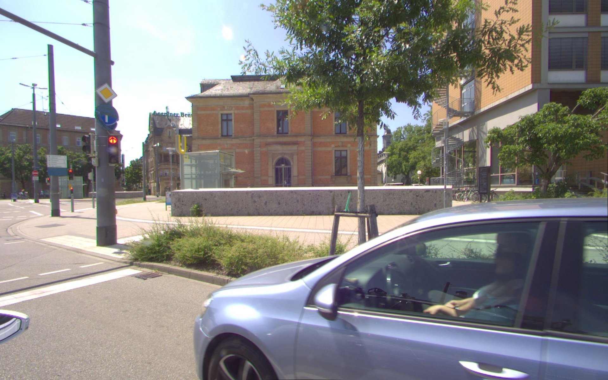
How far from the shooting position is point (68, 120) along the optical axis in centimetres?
7693

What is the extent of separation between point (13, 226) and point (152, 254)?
42.7ft

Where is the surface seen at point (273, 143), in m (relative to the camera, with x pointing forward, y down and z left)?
(32.78, -5.25, 3.28)

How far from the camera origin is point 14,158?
199ft

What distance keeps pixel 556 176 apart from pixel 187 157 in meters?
26.5

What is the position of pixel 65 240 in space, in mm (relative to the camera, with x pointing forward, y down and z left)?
(10213, 1417, 7866)

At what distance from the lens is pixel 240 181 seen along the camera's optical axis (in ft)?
111

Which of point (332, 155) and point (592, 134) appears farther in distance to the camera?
point (332, 155)

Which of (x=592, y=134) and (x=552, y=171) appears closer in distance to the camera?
(x=592, y=134)

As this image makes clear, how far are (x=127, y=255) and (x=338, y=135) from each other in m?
28.1

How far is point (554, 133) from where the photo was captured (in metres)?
17.0

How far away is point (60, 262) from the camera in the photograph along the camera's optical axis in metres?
7.00

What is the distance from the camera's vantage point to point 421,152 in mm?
62886

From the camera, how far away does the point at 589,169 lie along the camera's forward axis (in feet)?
68.1

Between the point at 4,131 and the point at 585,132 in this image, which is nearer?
the point at 585,132

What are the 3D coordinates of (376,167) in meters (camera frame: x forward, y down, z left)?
(32.96, -2.93, -7.59)

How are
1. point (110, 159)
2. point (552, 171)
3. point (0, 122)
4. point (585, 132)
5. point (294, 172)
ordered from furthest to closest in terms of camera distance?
point (0, 122), point (294, 172), point (552, 171), point (585, 132), point (110, 159)

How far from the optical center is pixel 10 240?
10.6 metres

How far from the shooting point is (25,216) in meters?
19.4

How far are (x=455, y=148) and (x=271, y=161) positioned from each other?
17.8 metres

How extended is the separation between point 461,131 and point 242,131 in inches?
896

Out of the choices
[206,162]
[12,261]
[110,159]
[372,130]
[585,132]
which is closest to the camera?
[372,130]

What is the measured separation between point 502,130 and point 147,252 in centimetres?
2181
